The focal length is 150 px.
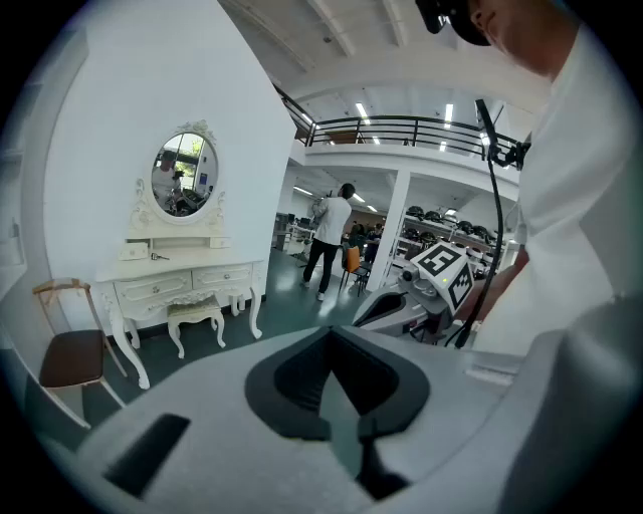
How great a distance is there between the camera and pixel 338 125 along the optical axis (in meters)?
3.33

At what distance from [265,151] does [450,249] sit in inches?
67.92

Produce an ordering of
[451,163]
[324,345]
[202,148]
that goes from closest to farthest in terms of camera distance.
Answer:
[324,345] → [202,148] → [451,163]

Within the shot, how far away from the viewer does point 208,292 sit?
0.85 meters

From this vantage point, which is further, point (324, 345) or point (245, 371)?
point (324, 345)

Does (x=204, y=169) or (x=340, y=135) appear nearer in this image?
(x=204, y=169)

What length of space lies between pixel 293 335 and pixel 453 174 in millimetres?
3741

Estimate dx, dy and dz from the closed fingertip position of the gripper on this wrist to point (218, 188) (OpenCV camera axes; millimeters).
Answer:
(-911, -630, 952)

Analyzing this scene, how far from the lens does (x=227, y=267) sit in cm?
92.3

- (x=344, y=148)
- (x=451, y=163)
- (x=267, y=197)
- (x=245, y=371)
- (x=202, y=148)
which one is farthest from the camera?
(x=344, y=148)

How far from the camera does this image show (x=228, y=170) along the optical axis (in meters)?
1.08

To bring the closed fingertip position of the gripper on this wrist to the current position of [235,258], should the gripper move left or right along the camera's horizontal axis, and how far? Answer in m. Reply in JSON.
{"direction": "left", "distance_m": 0.654}

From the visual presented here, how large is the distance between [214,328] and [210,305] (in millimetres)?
502

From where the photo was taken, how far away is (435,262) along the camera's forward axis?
186 millimetres

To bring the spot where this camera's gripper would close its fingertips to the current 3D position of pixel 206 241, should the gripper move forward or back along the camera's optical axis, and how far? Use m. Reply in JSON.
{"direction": "forward", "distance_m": 0.979}

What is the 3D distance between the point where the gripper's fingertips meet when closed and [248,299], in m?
1.88

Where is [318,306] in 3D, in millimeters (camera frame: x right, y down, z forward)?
(-98, 770, 2236)

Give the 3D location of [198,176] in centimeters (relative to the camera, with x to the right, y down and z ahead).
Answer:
(-103.2, -65.3, 93.3)

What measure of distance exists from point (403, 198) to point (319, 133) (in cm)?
296.6

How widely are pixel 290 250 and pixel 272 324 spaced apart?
3.16 m

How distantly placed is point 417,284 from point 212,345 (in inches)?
63.69

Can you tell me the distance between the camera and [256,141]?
1.17 m

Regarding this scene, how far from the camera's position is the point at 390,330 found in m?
0.18

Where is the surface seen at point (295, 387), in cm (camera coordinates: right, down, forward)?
(-1.6, 7.0, 6.6)

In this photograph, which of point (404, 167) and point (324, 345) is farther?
point (404, 167)

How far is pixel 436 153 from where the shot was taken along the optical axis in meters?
2.27

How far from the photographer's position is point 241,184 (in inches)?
48.50
